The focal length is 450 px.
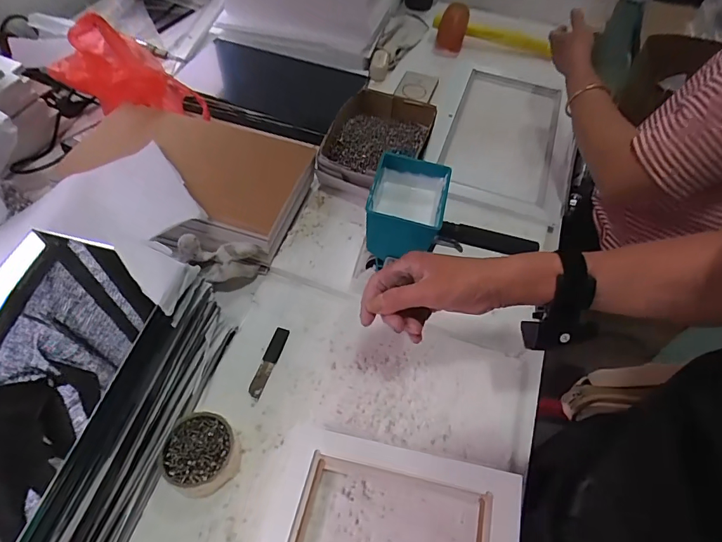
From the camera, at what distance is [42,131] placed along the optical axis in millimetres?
866

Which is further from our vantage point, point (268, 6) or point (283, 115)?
point (283, 115)

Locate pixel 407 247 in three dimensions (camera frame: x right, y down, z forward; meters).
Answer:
(0.059, -0.030, 0.565)

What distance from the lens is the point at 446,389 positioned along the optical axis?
0.60 meters

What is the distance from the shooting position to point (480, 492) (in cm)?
47.8

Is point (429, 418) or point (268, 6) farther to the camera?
point (268, 6)

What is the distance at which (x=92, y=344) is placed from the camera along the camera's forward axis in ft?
5.19

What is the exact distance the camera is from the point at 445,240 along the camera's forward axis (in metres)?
0.61

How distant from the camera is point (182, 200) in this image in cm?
66.2

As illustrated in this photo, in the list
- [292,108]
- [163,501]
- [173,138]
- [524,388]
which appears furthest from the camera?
[292,108]

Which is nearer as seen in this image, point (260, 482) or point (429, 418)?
point (260, 482)

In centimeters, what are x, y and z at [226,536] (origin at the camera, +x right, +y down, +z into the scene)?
(-14.7, 29.2, 48.9)

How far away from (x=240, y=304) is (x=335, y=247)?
17.8 cm

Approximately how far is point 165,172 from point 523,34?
92.8cm

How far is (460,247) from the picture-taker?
61.1cm

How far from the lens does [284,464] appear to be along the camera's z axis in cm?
52.9

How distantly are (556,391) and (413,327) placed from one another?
281 millimetres

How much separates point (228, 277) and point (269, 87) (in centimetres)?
68.9

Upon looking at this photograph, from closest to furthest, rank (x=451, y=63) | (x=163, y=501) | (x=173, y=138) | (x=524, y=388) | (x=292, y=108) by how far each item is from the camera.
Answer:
(x=163, y=501) → (x=524, y=388) → (x=173, y=138) → (x=451, y=63) → (x=292, y=108)

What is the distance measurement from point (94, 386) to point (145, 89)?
1029mm

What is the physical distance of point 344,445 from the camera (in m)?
0.52

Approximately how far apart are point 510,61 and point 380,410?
92.1 centimetres

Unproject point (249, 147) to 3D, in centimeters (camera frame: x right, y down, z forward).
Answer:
(-19.7, -21.7, 78.2)
